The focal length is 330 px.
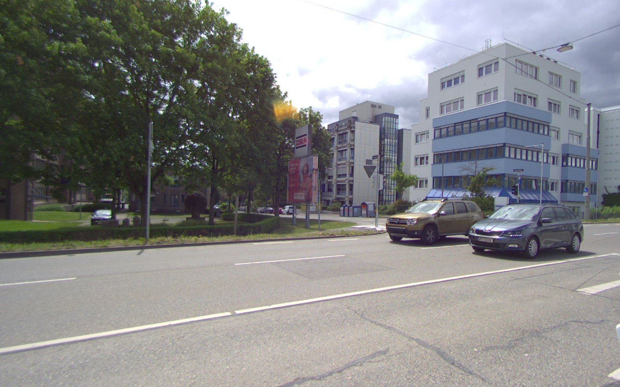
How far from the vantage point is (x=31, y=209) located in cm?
3752

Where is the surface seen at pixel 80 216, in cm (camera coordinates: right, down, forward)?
(-2626, 249, 3788)

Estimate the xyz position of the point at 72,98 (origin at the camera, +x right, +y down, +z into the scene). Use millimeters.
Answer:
(-10199, -3914, 14252)

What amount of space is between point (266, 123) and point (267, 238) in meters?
15.5

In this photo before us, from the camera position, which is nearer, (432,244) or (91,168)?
(432,244)

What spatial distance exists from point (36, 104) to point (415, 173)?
165ft

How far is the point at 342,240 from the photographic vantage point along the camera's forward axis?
11.9 meters

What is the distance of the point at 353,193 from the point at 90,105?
184 ft

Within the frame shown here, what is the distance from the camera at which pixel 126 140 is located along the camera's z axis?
1596cm

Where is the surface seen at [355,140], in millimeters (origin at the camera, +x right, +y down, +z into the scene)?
(9336, -10456, 67419)

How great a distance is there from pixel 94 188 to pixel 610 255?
19.1 m

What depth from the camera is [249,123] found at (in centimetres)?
2694

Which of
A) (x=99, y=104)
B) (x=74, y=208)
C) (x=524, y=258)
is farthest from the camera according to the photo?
(x=74, y=208)

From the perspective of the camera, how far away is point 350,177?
220 ft

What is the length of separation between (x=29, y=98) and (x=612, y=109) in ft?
274

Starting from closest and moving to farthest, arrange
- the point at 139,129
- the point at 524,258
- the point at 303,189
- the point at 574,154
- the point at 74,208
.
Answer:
the point at 524,258 < the point at 139,129 < the point at 303,189 < the point at 74,208 < the point at 574,154

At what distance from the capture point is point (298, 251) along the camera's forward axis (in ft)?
29.9

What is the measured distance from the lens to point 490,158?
41872 mm

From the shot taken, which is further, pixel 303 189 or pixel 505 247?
pixel 303 189

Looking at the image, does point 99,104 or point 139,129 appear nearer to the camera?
point 99,104

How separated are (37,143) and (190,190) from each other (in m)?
15.2

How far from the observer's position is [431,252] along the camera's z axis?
9033mm

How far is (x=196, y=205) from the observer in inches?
1188
